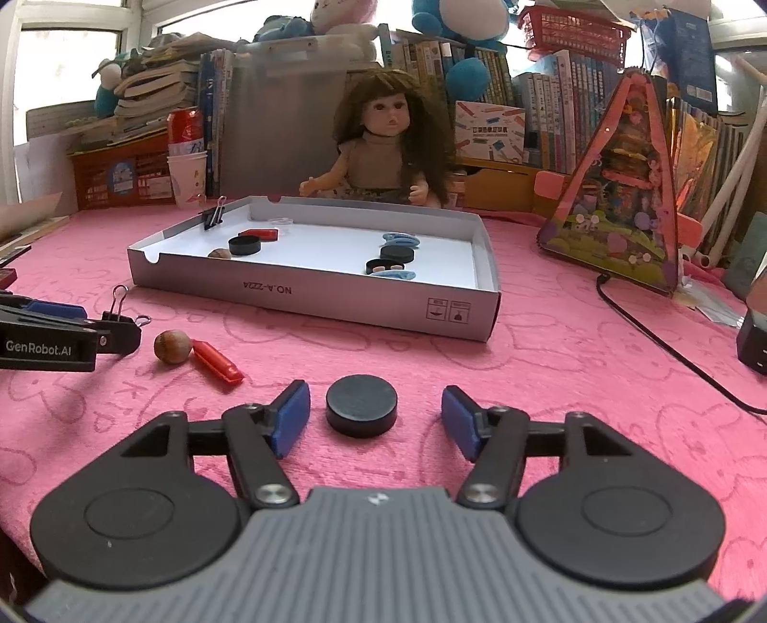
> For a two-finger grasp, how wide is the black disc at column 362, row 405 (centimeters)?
3.1
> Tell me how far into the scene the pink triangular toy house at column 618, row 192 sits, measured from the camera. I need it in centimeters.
32.9
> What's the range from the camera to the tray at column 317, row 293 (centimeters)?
23.0
